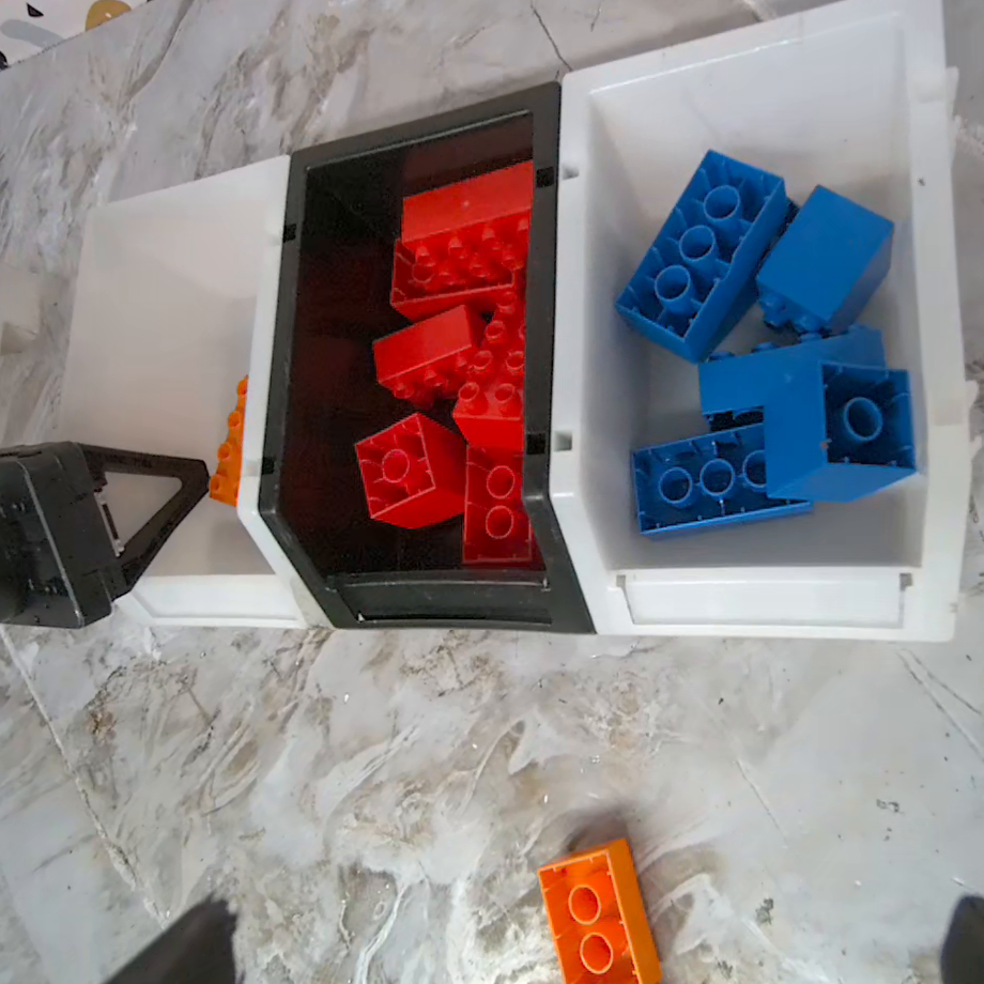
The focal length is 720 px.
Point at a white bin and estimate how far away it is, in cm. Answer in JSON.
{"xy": [823, 92], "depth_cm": 24.1}
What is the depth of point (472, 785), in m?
0.319
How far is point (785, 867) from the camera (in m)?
0.265
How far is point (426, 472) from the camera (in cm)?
28.9
